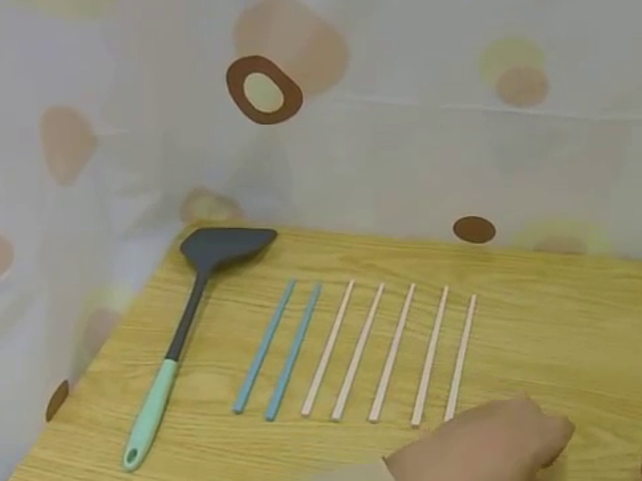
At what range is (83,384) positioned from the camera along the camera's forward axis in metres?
0.631

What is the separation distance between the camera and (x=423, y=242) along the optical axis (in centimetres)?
68.2

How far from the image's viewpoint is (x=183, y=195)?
73.0 cm

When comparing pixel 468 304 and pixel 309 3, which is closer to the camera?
pixel 309 3

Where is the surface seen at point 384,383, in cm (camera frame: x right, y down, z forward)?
(5.6, 13.8, 56.4)

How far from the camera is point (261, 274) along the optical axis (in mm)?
695

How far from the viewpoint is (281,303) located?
659 mm

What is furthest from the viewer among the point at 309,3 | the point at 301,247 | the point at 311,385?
the point at 301,247

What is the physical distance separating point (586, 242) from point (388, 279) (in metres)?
0.203

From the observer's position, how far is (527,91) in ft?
1.729

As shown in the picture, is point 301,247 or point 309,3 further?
point 301,247

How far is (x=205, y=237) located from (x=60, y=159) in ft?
0.646

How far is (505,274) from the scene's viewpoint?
638mm

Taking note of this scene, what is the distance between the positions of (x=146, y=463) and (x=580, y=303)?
1.346 feet

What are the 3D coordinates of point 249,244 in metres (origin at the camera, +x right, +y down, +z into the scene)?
(-0.075, 0.006, 0.727)

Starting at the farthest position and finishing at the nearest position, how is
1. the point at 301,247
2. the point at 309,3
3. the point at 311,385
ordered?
the point at 301,247
the point at 311,385
the point at 309,3

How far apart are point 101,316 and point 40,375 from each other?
0.103m

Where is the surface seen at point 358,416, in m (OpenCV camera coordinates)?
(0.032, 0.163, 0.542)

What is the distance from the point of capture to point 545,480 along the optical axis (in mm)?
461

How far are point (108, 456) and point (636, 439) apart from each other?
427 mm

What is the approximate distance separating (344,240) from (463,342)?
191 mm

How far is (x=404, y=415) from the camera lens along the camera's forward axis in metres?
0.534
